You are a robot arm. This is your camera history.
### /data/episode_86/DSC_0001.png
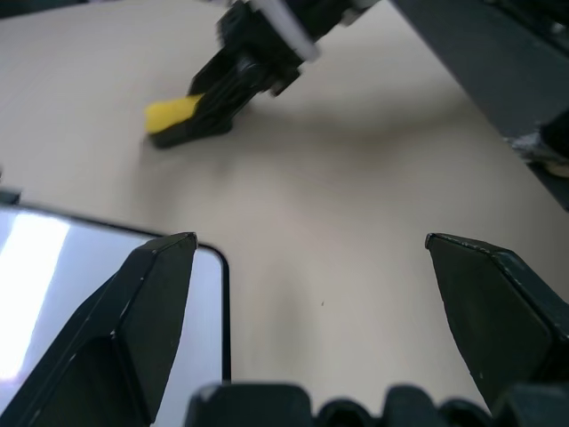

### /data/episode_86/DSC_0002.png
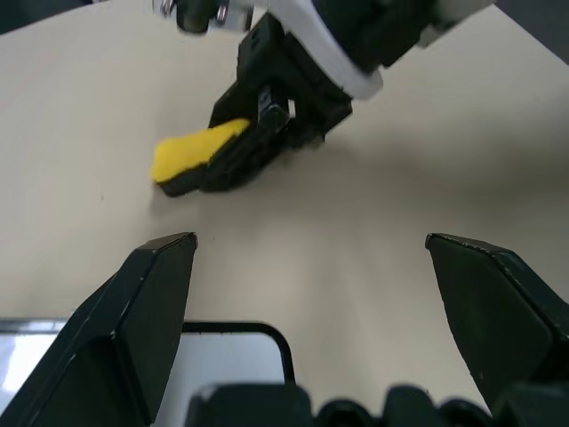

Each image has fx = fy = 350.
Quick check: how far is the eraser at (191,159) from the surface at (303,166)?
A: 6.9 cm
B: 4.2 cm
A
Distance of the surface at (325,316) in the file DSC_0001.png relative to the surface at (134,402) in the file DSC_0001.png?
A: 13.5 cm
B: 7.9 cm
A
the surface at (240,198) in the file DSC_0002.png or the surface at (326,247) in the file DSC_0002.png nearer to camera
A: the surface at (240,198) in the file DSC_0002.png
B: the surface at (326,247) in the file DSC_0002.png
B
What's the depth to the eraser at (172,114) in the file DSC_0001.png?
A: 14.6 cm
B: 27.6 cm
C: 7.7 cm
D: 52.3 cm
B
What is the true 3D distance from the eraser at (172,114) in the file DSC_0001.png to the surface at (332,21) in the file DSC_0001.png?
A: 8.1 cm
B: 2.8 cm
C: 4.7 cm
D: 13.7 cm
D
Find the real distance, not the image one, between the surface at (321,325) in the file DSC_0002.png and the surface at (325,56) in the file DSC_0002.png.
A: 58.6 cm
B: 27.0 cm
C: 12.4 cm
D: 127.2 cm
C
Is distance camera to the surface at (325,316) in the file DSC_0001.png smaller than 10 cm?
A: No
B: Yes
A
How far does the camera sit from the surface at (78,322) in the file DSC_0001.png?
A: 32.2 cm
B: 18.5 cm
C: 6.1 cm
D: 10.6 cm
C
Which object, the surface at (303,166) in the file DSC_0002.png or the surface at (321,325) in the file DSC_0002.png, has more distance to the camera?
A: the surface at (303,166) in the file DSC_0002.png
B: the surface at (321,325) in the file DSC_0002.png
A
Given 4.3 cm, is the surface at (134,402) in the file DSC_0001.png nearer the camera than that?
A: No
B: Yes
A
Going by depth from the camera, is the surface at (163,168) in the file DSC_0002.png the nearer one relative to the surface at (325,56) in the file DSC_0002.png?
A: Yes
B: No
B
